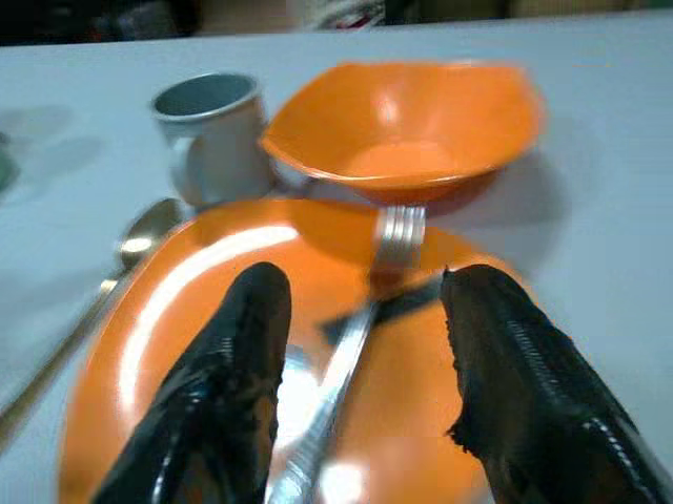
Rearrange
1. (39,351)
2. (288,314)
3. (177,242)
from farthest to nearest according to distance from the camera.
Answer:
1. (177,242)
2. (39,351)
3. (288,314)

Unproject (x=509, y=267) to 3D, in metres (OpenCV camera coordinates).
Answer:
(0.100, 0.011, 0.243)

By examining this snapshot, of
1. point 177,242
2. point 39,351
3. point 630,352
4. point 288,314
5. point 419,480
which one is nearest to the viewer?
point 288,314

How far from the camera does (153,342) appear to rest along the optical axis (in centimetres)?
23.4

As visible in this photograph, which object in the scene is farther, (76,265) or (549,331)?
(76,265)

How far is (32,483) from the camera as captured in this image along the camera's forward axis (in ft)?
0.614

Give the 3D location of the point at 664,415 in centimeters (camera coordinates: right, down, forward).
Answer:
(14.0, 7.1, 18.0)

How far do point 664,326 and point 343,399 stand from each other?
0.536ft

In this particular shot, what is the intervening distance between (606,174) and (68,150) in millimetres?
482

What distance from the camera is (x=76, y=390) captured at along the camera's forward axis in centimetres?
20.8

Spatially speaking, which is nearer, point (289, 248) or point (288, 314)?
point (288, 314)

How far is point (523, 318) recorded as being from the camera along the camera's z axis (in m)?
0.071

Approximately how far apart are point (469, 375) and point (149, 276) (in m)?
0.230

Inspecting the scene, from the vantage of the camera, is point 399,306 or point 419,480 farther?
point 399,306

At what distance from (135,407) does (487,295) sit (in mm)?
191

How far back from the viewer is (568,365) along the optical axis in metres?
0.062

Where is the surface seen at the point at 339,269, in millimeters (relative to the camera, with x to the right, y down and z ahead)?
(3, 13, 253)

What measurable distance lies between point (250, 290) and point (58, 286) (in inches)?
10.07

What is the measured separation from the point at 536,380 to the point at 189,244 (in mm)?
254

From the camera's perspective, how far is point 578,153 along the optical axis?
0.327m

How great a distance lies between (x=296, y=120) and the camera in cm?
31.9

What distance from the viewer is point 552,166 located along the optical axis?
31.8cm

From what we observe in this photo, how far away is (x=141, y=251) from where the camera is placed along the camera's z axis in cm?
29.3
